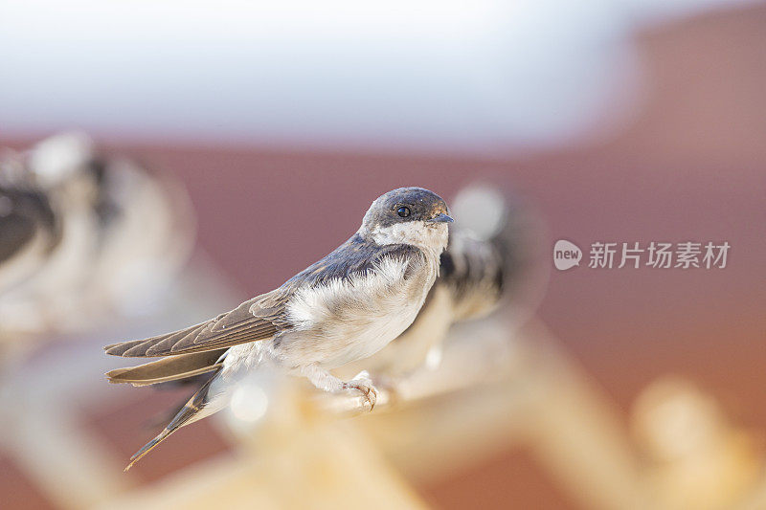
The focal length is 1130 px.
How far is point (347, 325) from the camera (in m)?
0.366
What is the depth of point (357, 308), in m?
0.363
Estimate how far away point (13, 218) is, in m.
0.451
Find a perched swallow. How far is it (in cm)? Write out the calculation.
Pixel: (308, 314)
Edge pixels: (127, 466), (446, 236)
Size in the image = √((446 - 127)² + (466 - 236)²) = 393 px
True size ≈ 12.7 cm
Distance from the camera = focal length · true size / size in the image = 1130 · 12.7 / 393 = 36.5 cm
